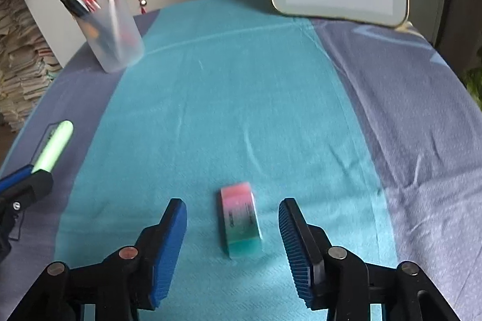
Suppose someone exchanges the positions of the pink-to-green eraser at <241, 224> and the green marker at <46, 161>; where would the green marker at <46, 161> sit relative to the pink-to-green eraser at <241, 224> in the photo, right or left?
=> right
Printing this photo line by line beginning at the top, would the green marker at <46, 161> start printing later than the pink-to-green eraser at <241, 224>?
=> no
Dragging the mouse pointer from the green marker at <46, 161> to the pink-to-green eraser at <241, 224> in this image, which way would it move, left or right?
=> right
